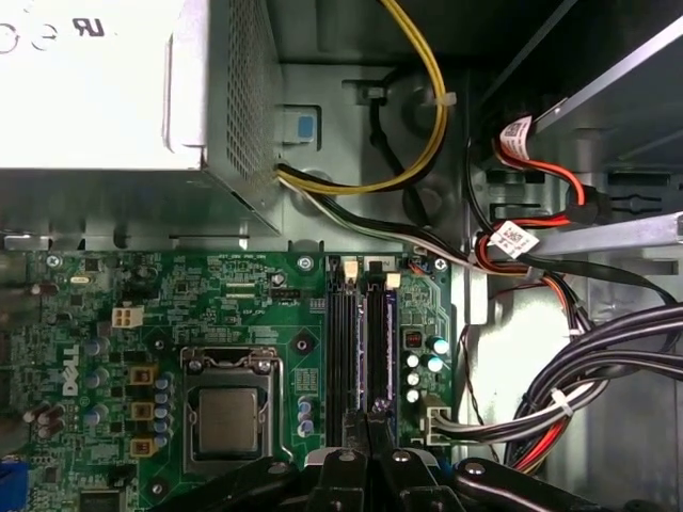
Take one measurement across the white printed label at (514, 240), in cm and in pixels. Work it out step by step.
Physical size: about 1.3 cm
Edges: (498, 229), (528, 250)
Size in pixels = sqrt((528 - 498)^2 + (250 - 229)^2) = 37 px
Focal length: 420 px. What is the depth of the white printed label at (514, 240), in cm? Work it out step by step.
Depth = focal length * physical size / size in pixels = 420 * 1.3 / 37 = 14.8 cm
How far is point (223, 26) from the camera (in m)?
0.100
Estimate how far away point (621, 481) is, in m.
0.248
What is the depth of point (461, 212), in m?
0.241
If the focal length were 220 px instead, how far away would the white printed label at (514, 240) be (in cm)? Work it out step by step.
Depth = focal length * physical size / size in pixels = 220 * 1.3 / 37 = 7.7 cm
